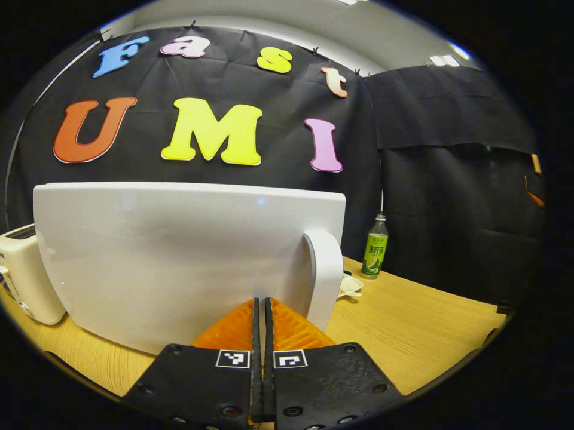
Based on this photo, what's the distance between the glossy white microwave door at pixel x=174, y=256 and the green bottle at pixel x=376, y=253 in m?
Around 0.483 m

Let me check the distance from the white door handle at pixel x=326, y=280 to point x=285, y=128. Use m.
Around 0.702 m

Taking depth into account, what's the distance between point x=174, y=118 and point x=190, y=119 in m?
Around 0.057 m

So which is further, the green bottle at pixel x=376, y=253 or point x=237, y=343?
The green bottle at pixel x=376, y=253

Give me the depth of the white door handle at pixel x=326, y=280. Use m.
Around 0.135 m

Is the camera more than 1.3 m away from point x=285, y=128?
Nope

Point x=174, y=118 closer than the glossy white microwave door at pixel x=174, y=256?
Nope

